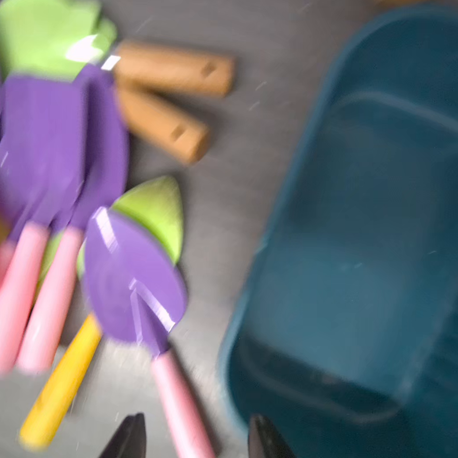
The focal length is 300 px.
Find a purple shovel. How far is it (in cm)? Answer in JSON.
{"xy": [133, 280], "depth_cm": 22.7}
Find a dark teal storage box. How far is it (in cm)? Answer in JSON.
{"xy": [455, 195], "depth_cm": 21.1}
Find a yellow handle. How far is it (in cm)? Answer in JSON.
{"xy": [56, 396], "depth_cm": 22.2}
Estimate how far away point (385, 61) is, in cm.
18.2
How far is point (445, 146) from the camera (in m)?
0.210
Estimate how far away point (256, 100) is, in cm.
22.0
